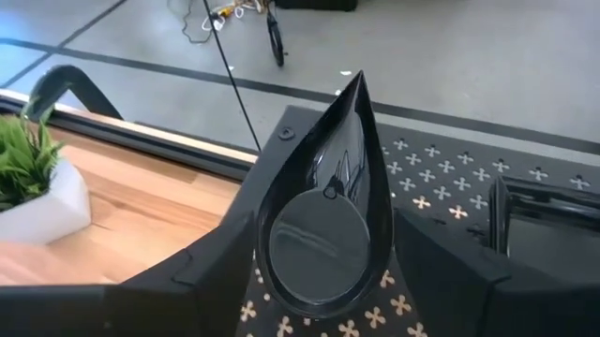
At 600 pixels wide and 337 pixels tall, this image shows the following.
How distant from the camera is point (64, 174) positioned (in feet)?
0.91

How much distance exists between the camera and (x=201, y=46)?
211.0 cm

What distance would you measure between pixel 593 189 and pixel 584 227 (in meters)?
0.03

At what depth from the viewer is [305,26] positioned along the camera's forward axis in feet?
6.88

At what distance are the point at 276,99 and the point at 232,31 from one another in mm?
863

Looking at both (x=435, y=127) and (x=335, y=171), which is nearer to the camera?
(x=335, y=171)

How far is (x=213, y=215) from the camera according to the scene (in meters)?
0.31

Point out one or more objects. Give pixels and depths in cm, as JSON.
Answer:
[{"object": "teardrop plate", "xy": [323, 211], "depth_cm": 10.7}]

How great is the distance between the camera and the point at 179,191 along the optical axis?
1.080 feet

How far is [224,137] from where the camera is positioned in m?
1.56

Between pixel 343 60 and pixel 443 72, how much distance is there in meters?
0.56

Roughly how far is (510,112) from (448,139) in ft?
5.21

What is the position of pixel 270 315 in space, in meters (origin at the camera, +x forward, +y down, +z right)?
(0.120, 0.058, -0.011)

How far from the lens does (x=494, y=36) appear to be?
69.90 inches

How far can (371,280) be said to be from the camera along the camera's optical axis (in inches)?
4.14

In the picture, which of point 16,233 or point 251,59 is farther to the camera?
point 251,59

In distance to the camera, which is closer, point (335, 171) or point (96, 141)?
point (335, 171)

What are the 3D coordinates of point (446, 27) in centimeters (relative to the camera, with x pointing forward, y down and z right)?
(189.0, -89.6, 93.6)
